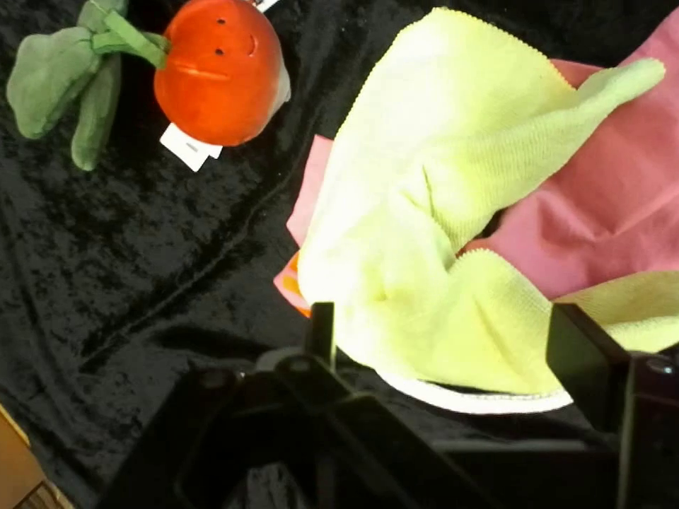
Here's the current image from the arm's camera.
Along the viewing direction, how far away is the orange-red plush toy at x=219, y=78 (millimetres)? Format: JSON Answer: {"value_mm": 268}
Need to know the nearer one: the spot at pixel x=0, y=249 or the spot at pixel x=324, y=285. Format: JSON Answer: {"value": "spot at pixel x=324, y=285"}
I'd like the distance from the camera to the spot at pixel x=160, y=326. Use millimetres. Format: JSON Answer: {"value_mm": 421}
Does the spot at pixel x=317, y=357 fall at a range of less than 300mm from the camera? Format: JSON Answer: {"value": true}
